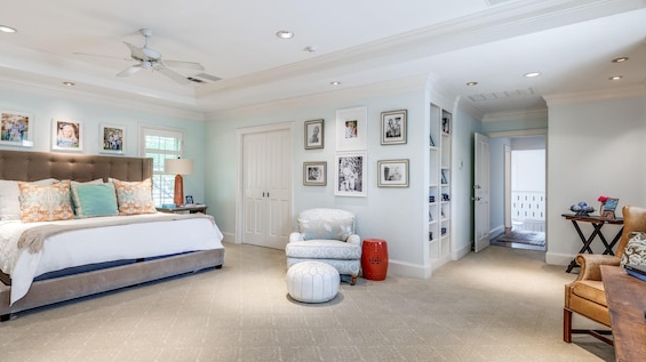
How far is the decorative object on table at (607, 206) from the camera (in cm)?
477.7
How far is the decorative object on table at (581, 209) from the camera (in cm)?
498.0
